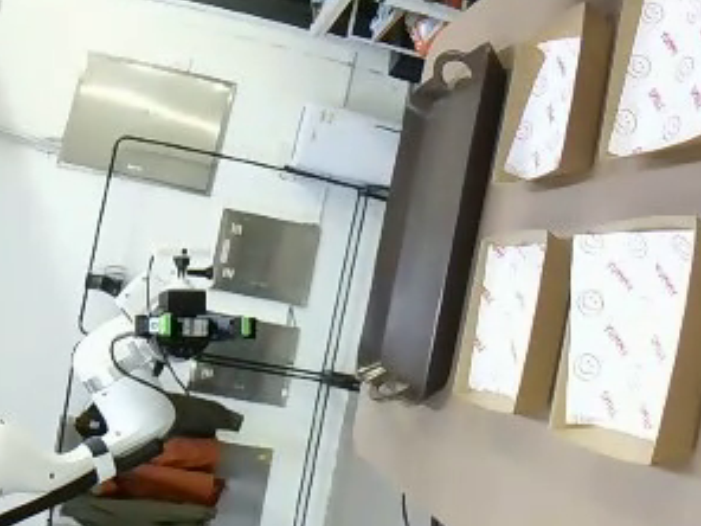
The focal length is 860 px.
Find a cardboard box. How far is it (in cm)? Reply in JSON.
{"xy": [534, 366], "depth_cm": 65.1}
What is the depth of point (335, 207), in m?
4.37
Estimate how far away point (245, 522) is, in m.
4.36
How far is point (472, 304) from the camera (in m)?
0.78
